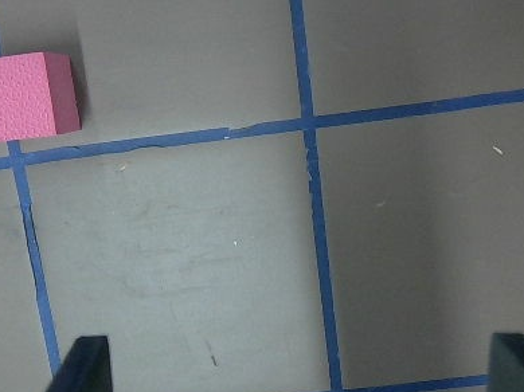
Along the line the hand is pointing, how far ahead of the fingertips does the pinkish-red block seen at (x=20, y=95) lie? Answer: 29.5cm.
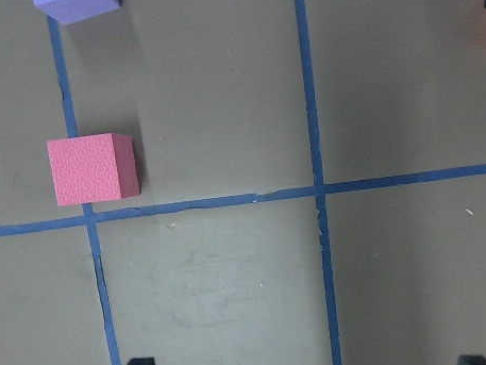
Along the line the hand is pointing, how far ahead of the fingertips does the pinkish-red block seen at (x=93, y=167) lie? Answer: 29.9cm.
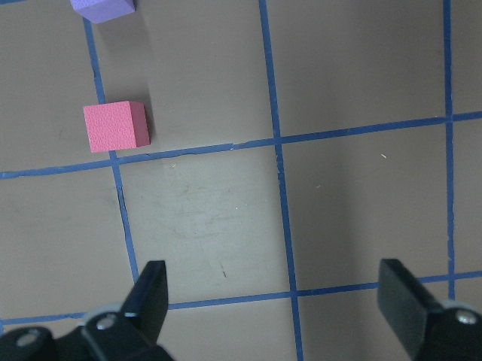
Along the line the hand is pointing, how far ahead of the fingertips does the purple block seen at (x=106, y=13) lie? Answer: 33.5cm.
